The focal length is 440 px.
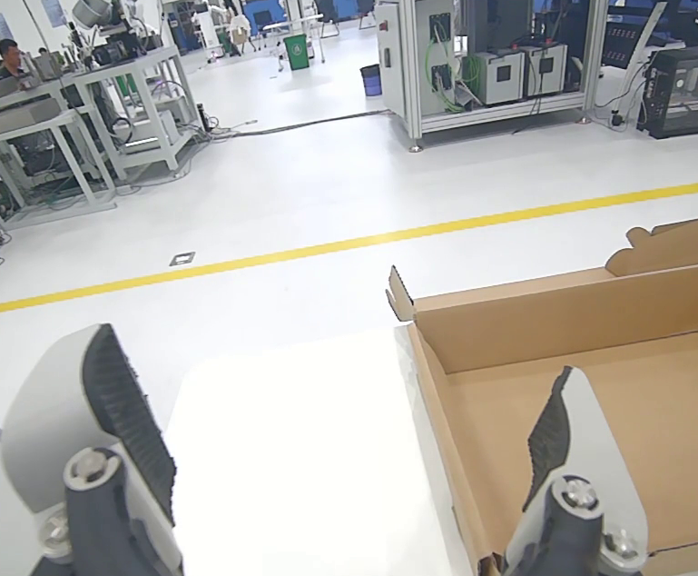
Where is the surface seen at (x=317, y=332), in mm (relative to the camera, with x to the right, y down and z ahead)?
(-119, 167, 1641)

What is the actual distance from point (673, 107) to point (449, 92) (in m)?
1.292

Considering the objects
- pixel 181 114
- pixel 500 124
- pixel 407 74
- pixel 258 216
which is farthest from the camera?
pixel 181 114

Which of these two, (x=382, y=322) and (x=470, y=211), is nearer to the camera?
(x=382, y=322)

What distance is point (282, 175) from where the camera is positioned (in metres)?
3.088

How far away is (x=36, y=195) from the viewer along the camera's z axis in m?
3.612

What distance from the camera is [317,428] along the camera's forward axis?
1.234 feet

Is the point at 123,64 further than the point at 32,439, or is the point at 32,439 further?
the point at 123,64

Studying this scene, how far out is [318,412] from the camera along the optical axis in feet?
1.281

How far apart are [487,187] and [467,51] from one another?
130.2cm

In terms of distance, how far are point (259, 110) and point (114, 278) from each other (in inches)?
119.03

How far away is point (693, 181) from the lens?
2.163 meters

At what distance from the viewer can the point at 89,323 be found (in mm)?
1914

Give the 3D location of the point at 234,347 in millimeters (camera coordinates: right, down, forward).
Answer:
(-434, 225, 1629)

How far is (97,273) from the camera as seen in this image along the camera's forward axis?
2.315 metres

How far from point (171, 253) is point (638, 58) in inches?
119.40

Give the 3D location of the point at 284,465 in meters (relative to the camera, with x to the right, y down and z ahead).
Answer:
(-0.054, 0.148, 0.347)

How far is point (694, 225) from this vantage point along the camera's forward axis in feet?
1.550

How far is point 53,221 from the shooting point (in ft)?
10.221

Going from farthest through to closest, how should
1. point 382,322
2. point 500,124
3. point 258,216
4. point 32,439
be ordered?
point 500,124 → point 258,216 → point 382,322 → point 32,439

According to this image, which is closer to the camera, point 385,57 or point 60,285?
point 60,285

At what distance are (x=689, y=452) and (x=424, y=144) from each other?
303.4 centimetres

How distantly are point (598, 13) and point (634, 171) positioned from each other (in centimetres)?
113.5
